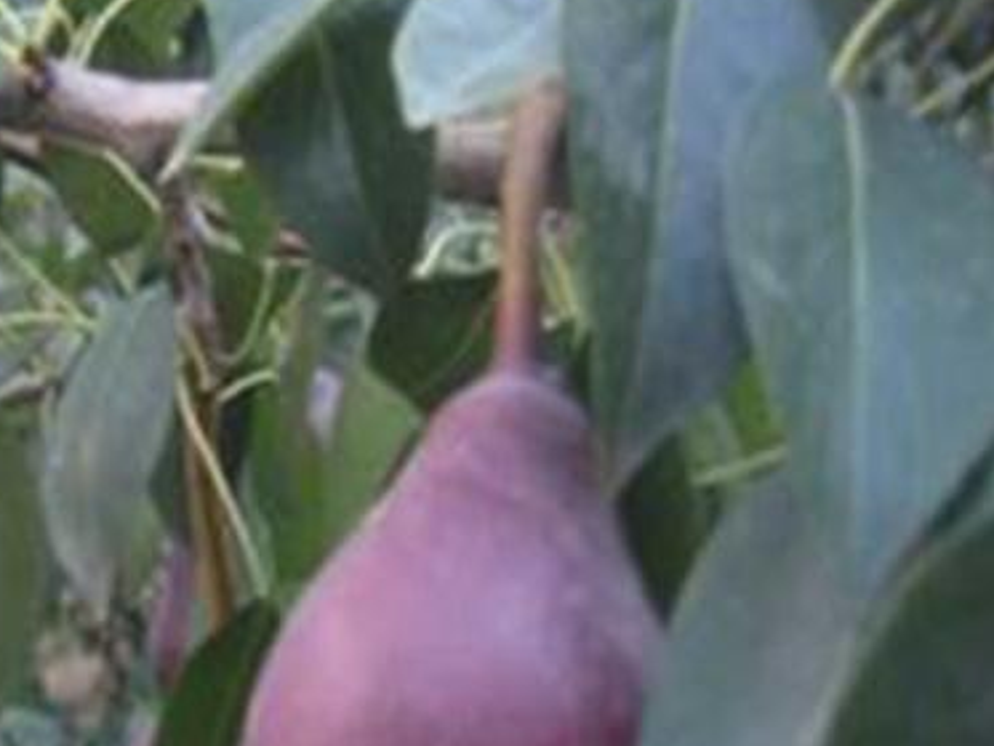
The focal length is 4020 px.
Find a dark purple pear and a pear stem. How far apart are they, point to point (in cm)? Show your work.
Dark purple pear: at (457, 739), depth ~ 53.8 cm
Pear stem: at (523, 222), depth ~ 58.6 cm
Offset across the image ~ 7.3 cm
Depth offset = 58.6 - 53.8 = 4.8 cm
Total distance = sqrt(offset across the image**2 + depth offset**2) = sqrt(7.3**2 + 4.8**2) = 8.7 cm
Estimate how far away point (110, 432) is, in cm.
69.1
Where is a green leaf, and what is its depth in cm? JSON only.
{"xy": [667, 110], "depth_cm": 53.9}
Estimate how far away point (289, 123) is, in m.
0.63
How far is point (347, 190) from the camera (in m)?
0.63
